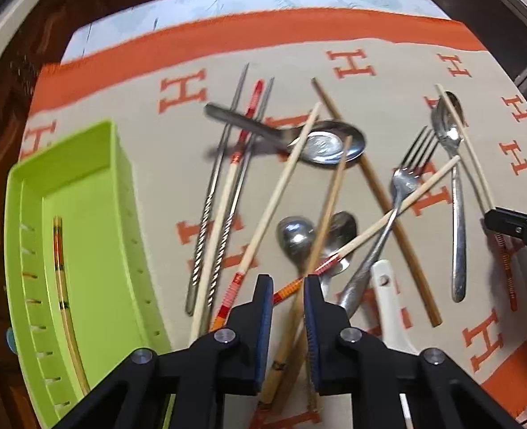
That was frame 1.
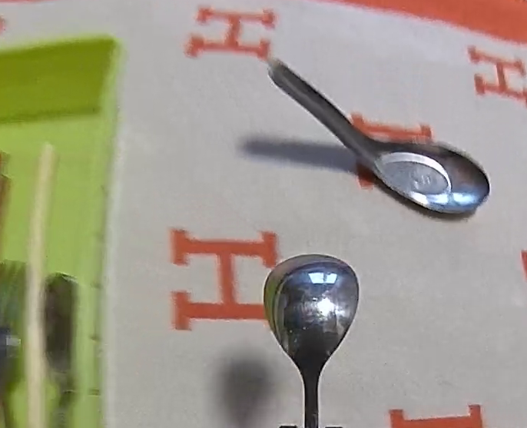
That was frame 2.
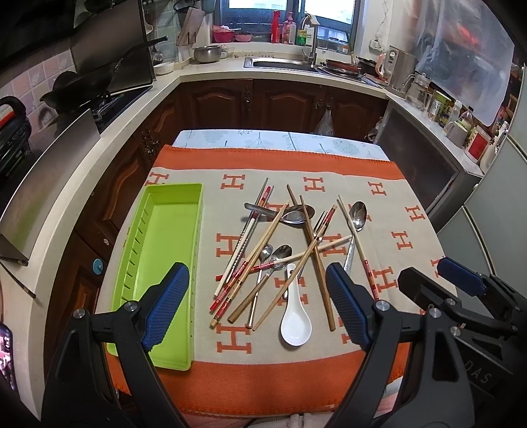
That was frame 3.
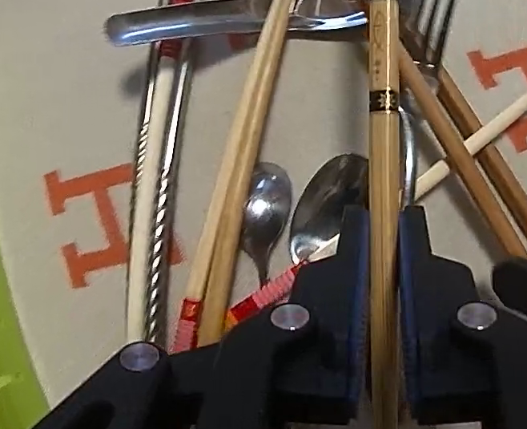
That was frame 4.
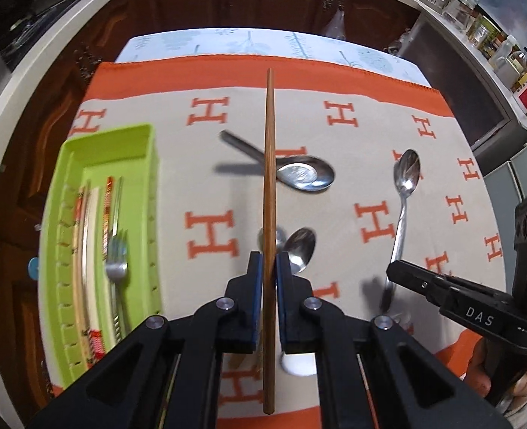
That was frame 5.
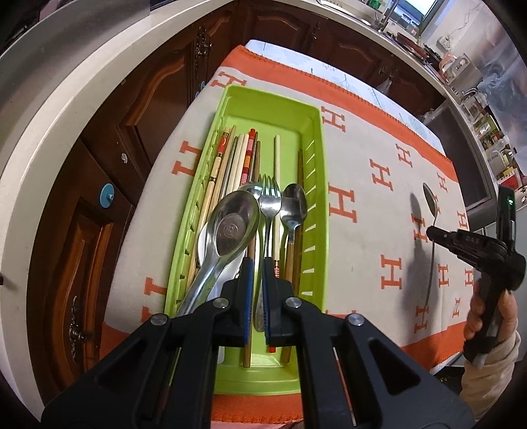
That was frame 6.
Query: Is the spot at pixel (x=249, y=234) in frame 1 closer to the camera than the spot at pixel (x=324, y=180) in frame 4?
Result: no
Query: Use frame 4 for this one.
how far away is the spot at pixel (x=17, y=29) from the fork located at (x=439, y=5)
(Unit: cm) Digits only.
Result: 19
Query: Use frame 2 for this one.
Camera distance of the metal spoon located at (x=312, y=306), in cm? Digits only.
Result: 13
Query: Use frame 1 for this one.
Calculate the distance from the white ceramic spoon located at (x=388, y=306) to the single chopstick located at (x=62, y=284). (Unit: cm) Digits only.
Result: 24
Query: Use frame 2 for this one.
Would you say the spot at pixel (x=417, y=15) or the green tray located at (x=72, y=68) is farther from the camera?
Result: spot at pixel (x=417, y=15)
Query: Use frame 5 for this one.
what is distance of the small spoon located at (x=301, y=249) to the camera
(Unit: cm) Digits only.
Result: 21
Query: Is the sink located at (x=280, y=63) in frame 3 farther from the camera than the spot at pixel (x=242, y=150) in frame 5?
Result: yes
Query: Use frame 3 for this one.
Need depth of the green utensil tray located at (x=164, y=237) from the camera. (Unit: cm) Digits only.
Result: 32
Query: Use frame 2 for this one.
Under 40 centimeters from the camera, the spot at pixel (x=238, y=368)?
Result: yes
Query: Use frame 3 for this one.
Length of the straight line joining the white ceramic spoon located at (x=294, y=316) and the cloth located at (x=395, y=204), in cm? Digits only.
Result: 36
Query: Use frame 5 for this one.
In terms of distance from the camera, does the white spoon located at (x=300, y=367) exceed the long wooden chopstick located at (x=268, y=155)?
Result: yes
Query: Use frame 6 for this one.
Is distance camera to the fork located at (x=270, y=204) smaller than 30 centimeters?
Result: yes
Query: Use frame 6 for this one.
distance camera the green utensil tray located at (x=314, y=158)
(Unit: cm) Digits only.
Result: 21
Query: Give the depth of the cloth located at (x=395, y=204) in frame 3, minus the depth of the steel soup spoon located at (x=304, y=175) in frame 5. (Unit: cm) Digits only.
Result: 18
